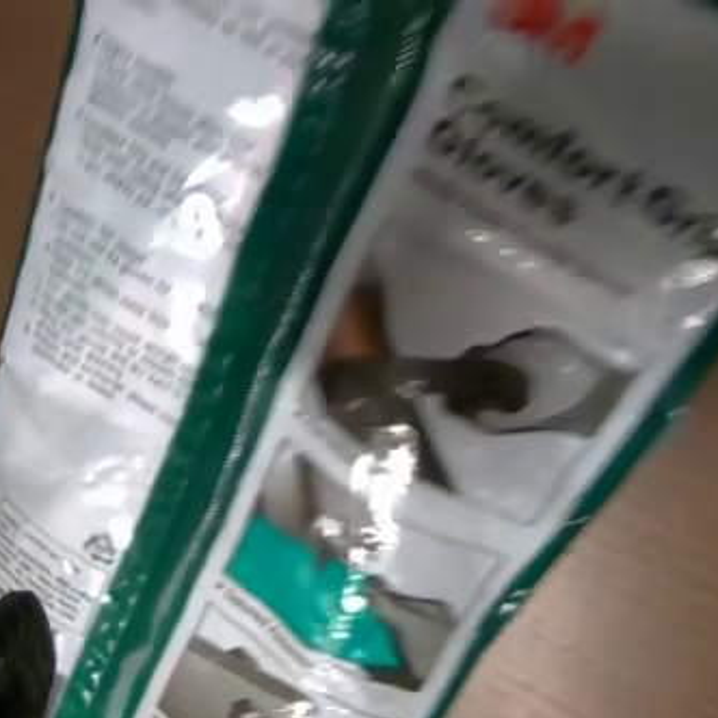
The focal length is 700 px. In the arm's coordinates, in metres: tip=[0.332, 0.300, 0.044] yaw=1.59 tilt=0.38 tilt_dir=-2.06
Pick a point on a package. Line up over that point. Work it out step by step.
Package: pixel (422, 219)
Spot straight below the gripper: (460, 522)
Gap right in the picture ≈ -0.007 m
Gap up in the picture ≈ 0.055 m
Picture right, in the arm's axes = (cos(yaw), sin(yaw)) = (cos(1.59), sin(1.59)) = (-0.019, 1.000)
Picture up, in the arm's axes = (-sin(yaw), cos(yaw)) = (-1.000, -0.019)
Move = gap right × picture right + gap up × picture up = -0.007 × (-0.019, 1.000) + 0.055 × (-1.000, -0.019) = (-0.055, -0.008) m
Target = tip + move = (0.332, 0.300) + (-0.055, -0.008) = (0.277, 0.292) m
Length of the move = √((-0.055)² + (-0.008)²) = 0.056 m
Lined up already (within 0.02 m)? 0.056 ≥ 0.02, so no
